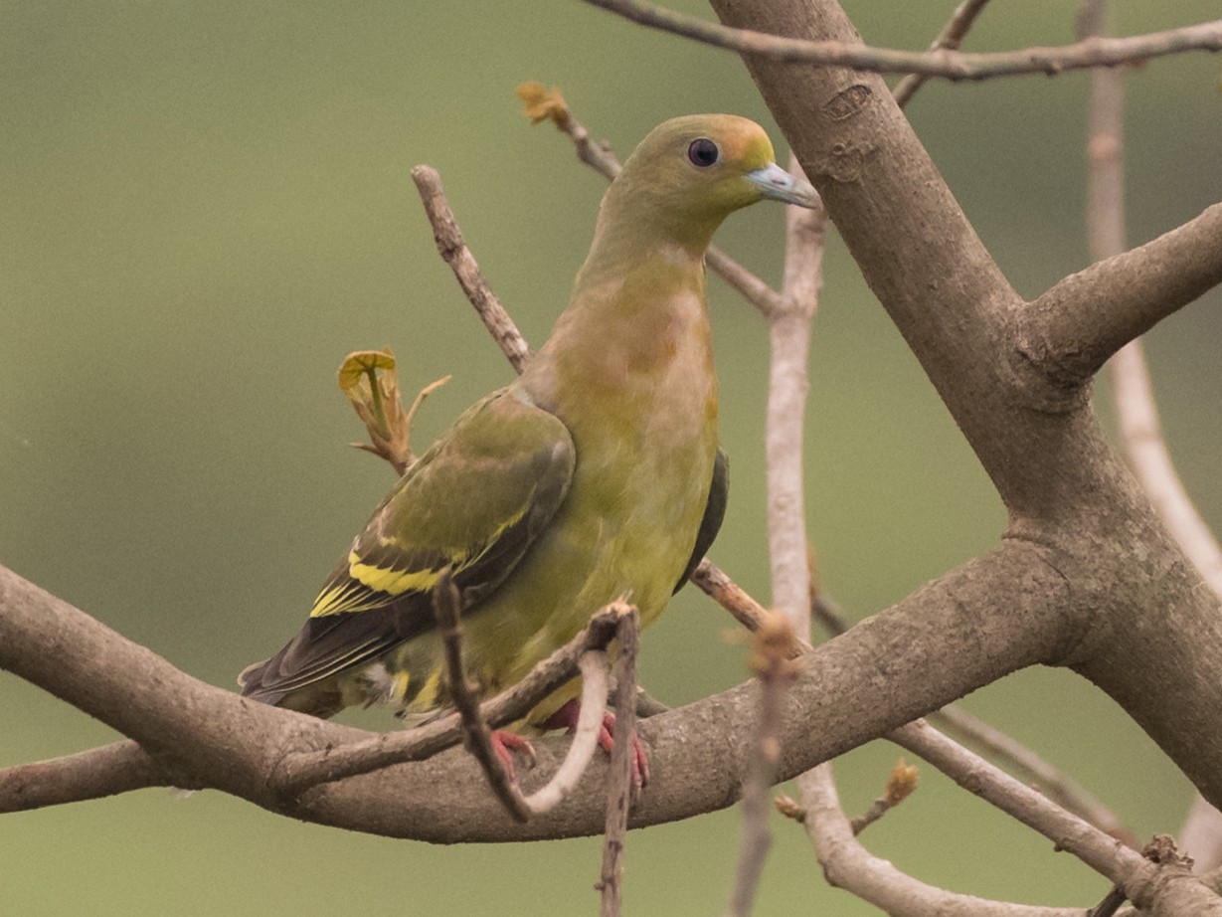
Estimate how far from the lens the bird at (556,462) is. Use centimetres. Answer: The bird at (556,462) sits about 74.9 centimetres away.
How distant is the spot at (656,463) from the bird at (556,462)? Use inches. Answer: Estimated: 1.2 inches.
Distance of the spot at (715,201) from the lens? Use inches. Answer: Its depth is about 30.2 inches.
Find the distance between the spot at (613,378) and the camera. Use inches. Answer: 29.7 inches, roughly.
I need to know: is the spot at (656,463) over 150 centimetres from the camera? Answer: No.
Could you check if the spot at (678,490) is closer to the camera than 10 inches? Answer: No.
